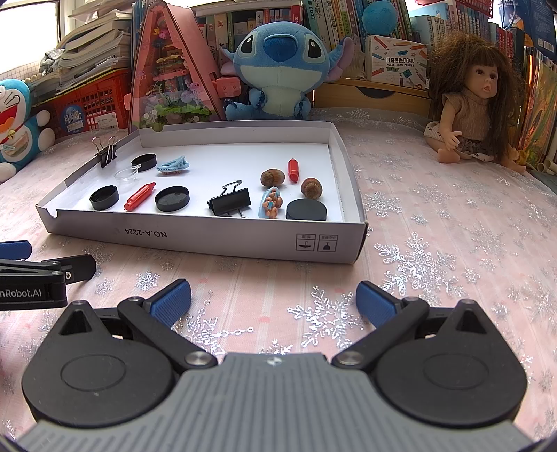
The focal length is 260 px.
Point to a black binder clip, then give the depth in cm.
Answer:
(230, 202), 21.5 cm

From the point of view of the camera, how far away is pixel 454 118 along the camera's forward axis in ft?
1.11

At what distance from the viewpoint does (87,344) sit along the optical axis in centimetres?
5.1

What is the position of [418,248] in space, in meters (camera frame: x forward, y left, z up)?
(0.184, -0.114, -0.021)

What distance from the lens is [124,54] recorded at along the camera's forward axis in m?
0.39

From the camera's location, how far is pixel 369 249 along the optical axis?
0.18 m

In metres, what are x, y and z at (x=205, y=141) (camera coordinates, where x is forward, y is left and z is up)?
(0.359, 0.103, 0.119)

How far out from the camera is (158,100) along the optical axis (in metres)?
0.37

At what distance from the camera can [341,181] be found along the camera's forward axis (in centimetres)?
23.7

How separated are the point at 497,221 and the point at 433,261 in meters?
0.13

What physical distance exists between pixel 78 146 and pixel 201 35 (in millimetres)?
341

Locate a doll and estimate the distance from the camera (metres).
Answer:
(473, 104), 0.308 metres

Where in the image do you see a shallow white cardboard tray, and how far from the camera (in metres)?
(208,239), 0.168 metres

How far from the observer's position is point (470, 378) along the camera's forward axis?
0.04 m

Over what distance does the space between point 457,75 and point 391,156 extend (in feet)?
0.67

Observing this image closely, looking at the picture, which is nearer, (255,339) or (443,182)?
(255,339)

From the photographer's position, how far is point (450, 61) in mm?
282

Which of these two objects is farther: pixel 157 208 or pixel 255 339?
pixel 157 208

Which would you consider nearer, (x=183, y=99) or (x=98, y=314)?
(x=98, y=314)

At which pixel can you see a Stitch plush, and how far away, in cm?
(278, 62), 31.6 cm

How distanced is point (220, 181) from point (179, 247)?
0.11 m
